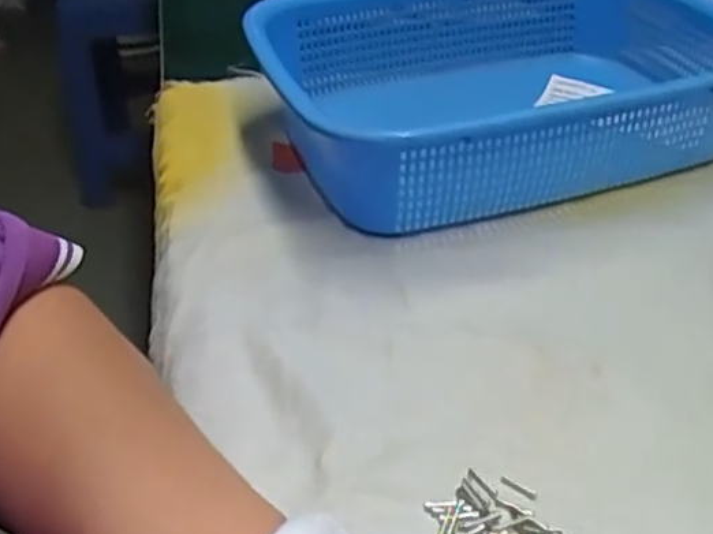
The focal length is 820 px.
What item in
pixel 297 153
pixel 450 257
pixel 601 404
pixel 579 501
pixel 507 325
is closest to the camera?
pixel 579 501

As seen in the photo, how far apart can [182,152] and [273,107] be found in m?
0.075

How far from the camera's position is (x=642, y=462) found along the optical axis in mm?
311

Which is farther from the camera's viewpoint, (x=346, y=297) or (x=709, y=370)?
(x=346, y=297)

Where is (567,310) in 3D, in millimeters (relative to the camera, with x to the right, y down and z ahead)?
(100, 21, 384)

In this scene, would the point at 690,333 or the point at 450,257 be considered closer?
the point at 690,333

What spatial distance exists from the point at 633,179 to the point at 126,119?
174.0cm

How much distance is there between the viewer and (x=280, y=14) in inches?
20.50

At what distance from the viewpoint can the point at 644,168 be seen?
0.458 m

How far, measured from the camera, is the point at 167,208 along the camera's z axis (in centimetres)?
46.9

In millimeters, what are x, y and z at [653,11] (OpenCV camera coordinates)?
(206, -177, 550)

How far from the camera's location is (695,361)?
13.77 inches

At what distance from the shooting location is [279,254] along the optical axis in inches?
16.54

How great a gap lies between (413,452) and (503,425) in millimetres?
38

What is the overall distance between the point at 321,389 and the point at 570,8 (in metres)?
0.380

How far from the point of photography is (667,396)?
336 mm

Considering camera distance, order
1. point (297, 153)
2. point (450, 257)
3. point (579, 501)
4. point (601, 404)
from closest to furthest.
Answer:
point (579, 501)
point (601, 404)
point (450, 257)
point (297, 153)

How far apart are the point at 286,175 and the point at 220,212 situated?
4.8cm

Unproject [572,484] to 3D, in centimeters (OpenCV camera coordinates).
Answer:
(8.0, 8.0, 30.3)

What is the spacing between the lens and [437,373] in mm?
348

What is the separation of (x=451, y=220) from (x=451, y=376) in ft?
0.363

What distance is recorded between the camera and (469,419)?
327 mm
